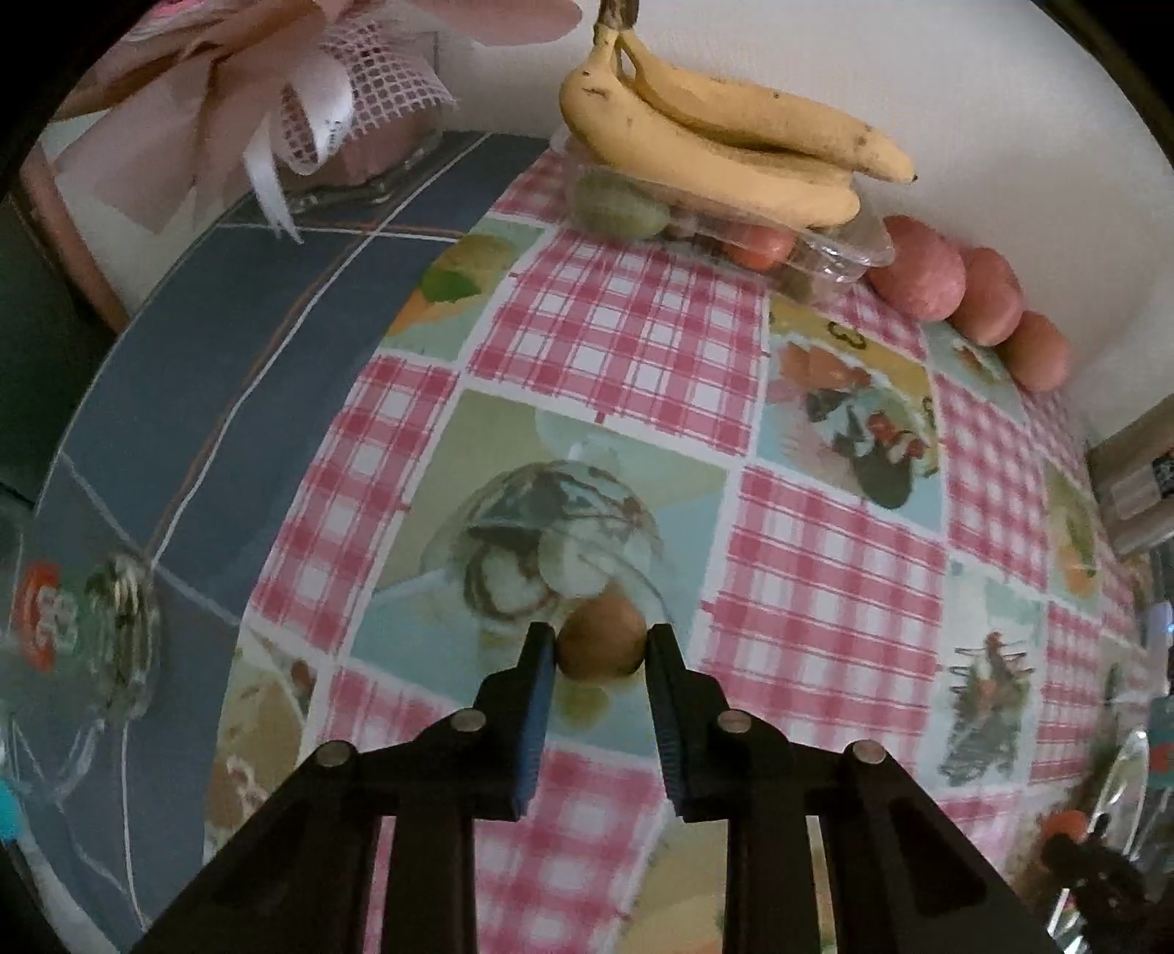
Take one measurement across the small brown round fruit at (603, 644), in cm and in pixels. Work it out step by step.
Real size: about 2.2 cm
Edges: (577, 607), (625, 675)
Apparent size = sqrt((625 - 577)^2 + (675 - 607)^2) = 83 px
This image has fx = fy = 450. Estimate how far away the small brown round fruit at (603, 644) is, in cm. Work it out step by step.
Depth = focal length * real size / apparent size = 450 * 2.2 / 83 = 11.9 cm
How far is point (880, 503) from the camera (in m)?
0.181
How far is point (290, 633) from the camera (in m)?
0.138
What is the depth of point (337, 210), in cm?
21.8
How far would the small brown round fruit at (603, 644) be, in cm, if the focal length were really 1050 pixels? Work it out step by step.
Depth = focal length * real size / apparent size = 1050 * 2.2 / 83 = 27.8 cm
